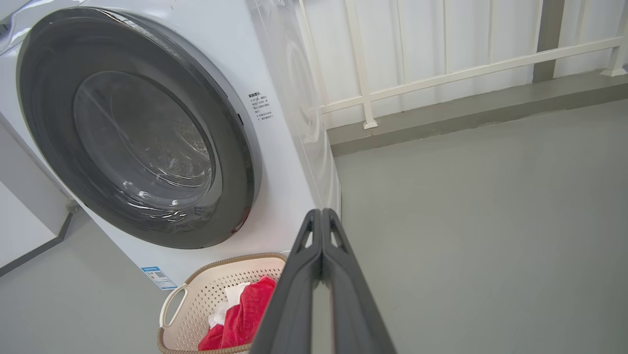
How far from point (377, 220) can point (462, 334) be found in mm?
388

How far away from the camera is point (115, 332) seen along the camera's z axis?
0.714 meters

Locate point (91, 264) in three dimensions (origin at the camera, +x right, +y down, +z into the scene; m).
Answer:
(-1.025, 0.417, 1.098)

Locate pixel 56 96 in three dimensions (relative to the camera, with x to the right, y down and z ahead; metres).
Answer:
(-0.469, -0.149, 0.425)

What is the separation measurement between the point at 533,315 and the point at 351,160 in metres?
0.878

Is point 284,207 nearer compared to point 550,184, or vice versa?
point 284,207

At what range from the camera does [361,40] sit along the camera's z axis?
3.647 ft

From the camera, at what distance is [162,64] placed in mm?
360

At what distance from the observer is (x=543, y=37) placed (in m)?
1.005

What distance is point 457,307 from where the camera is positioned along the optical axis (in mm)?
479

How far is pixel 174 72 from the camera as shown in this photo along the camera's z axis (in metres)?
0.362

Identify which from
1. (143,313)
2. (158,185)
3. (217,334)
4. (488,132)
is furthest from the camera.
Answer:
(488,132)

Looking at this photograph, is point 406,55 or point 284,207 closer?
point 284,207

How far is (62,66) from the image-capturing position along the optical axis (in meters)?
0.386

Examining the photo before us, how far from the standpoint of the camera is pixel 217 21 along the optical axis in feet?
1.167

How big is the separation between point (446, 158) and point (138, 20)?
1.044 metres

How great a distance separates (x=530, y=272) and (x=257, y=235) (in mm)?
608

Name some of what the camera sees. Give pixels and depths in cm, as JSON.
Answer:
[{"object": "white railing", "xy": [441, 73], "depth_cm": 117.5}]
